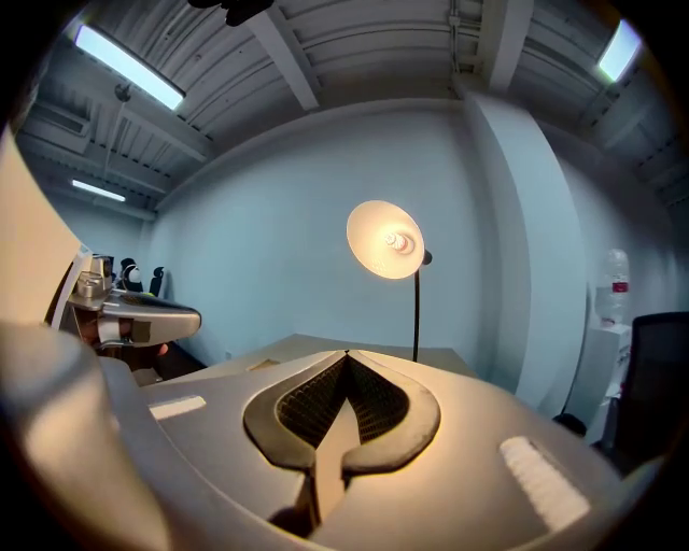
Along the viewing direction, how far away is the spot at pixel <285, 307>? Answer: about 112.0 centimeters
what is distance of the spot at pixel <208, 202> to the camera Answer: about 158.0 centimeters
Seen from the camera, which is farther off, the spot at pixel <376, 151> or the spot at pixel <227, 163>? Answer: the spot at pixel <227, 163>
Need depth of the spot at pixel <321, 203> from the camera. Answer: about 112.5 centimeters
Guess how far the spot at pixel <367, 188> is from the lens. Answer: about 104.3 centimeters
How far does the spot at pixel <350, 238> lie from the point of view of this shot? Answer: about 30.9 centimeters
